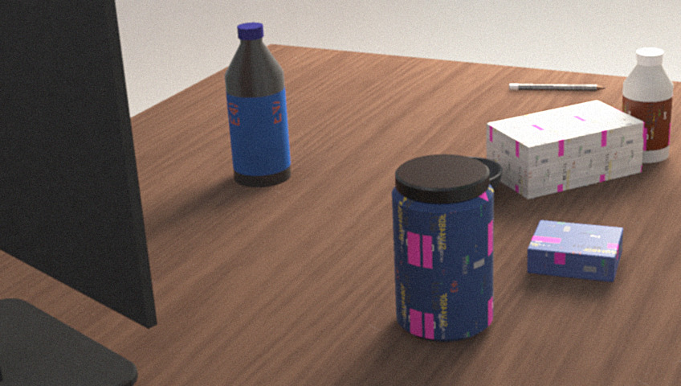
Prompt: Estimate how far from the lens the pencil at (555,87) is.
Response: 1.61m

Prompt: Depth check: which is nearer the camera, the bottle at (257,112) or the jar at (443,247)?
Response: The jar

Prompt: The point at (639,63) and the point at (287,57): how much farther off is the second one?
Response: 0.51m

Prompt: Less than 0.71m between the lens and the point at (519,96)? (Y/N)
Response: N

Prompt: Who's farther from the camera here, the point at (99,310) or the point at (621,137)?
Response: The point at (621,137)

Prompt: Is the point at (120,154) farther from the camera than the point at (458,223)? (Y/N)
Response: N

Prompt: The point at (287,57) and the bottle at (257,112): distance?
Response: 0.55m

